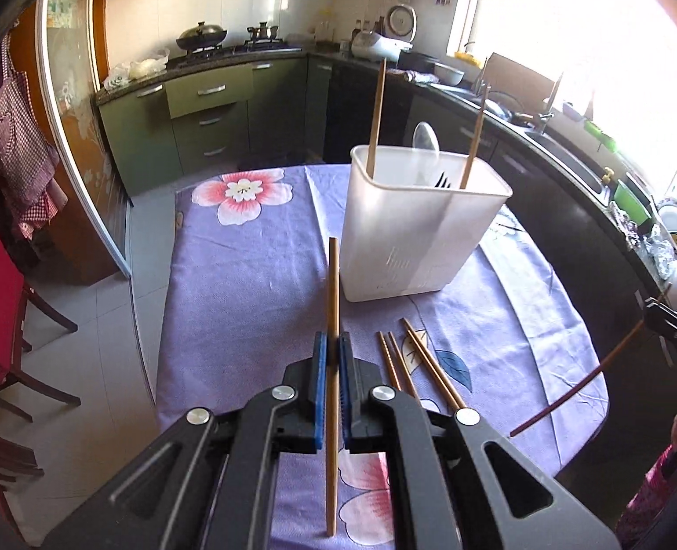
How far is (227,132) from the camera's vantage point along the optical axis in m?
1.40

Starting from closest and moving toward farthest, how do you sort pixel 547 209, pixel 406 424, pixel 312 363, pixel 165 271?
1. pixel 406 424
2. pixel 312 363
3. pixel 547 209
4. pixel 165 271

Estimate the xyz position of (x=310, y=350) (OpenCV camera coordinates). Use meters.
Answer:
(-0.027, 0.075, 0.260)

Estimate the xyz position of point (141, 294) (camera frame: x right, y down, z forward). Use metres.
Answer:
(-0.920, 0.094, 1.023)

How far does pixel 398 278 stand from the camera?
27.5cm

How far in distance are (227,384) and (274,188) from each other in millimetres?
306

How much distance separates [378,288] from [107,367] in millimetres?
1184

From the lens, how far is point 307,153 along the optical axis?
1810mm

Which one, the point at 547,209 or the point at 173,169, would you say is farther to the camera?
the point at 173,169

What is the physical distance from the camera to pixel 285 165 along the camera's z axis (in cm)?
170.8

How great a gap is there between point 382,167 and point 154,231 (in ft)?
4.96

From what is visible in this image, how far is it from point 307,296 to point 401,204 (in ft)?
0.51

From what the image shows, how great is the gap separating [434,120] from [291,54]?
3.362ft

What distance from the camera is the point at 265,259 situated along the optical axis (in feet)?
1.06

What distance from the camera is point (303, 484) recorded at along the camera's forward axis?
18.0 centimetres

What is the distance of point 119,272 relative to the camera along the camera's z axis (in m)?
1.06

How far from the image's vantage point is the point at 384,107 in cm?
101.9

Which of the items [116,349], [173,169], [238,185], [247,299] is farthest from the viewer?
[173,169]

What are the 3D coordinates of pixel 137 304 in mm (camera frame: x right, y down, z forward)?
(-924, 135, 990)

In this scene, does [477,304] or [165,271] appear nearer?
[477,304]

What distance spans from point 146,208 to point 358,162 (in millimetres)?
1748

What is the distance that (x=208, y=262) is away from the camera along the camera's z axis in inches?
12.19

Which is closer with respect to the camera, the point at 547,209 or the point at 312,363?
the point at 312,363
